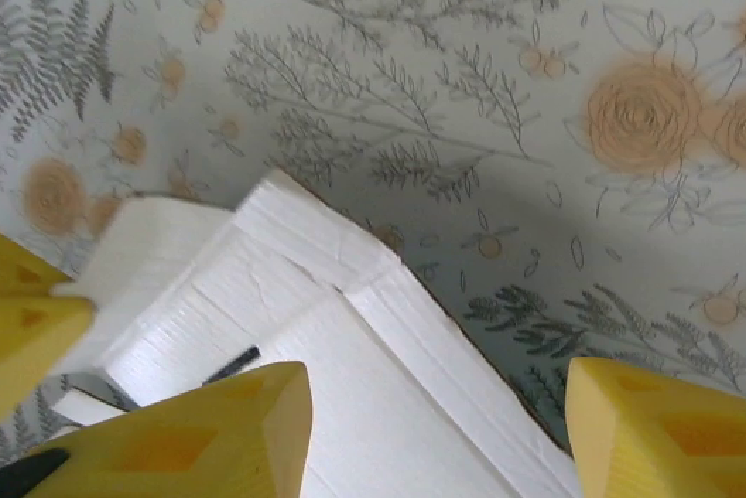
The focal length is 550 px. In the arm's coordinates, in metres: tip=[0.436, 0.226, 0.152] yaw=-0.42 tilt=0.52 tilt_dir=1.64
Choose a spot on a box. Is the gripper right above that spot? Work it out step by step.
Box: at (400, 360)
Spot straight below the gripper: (523, 267)
Offset right in the image ~ -0.023 m
Offset up in the image ~ -0.012 m
Image right, in the arm's axes = (cos(yaw), sin(yaw)) = (cos(-0.42), sin(-0.42)) = (0.913, -0.408)
Image up, in the arm's axes = (-sin(yaw), cos(yaw)) = (0.408, 0.913)
Move = offset right * image right + offset up * image up = -0.023 * (0.913, -0.408) + (-0.012) * (0.408, 0.913) = (-0.026, -0.002) m
Goal = tip + move = (0.436, 0.226) + (-0.026, -0.002) = (0.410, 0.224) m
Distance to move = sqrt((-0.026)**2 + (-0.002)**2) = 0.026 m
Lined up (within 0.02 m)? 0.026 >= 0.02, so no
